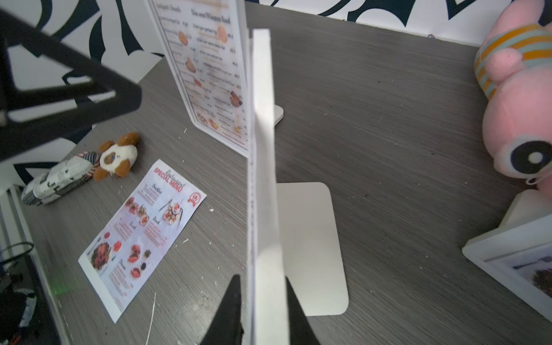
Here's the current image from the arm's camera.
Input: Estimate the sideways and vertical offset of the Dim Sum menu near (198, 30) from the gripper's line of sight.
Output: 7.6 centimetres to the left / 12.5 centimetres up.
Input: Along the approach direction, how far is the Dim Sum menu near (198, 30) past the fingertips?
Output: Approx. 19.3 centimetres.
